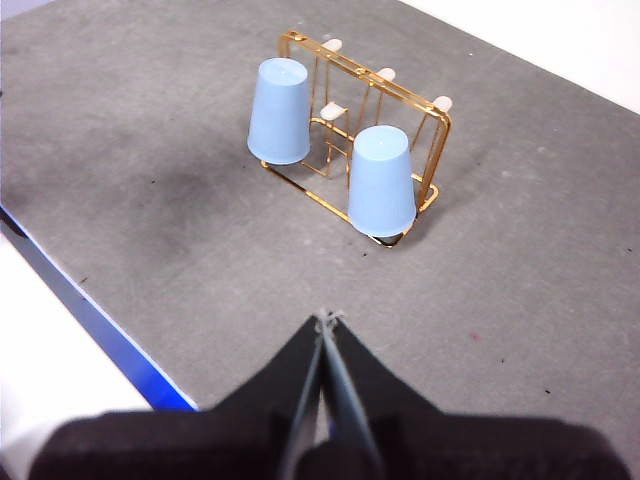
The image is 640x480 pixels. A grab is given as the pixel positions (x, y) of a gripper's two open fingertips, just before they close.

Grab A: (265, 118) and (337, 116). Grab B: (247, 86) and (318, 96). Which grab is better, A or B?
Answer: B

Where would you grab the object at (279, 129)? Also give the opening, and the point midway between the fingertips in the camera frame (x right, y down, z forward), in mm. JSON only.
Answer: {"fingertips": [[246, 102], [317, 101]], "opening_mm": 81, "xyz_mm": [-52, -156, 515]}

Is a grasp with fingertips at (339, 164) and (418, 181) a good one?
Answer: Yes

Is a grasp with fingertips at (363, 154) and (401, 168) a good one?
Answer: No

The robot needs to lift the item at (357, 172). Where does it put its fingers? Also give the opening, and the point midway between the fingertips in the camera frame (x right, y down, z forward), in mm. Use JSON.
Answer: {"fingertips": [[345, 166], [416, 173]], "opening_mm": 77, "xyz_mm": [57, -74, 483]}

